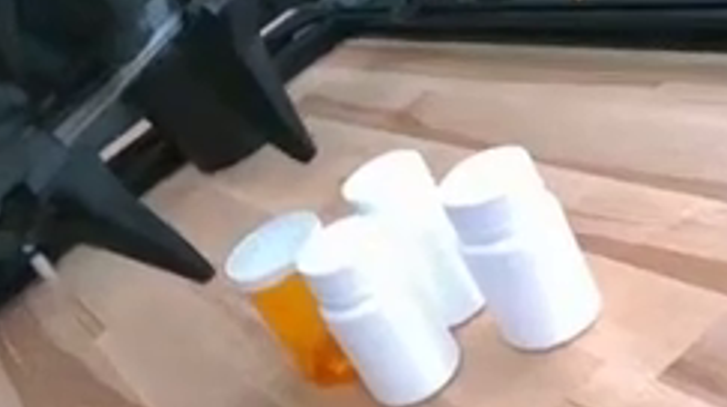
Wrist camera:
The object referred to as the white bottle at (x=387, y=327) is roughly 8 centimeters long.
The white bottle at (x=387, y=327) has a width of 3 centimeters.
